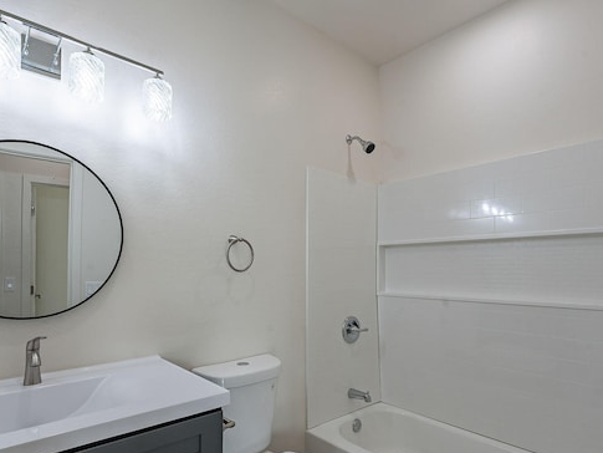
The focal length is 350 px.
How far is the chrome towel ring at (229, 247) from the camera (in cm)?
176.4
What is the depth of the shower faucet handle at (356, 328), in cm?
227.5
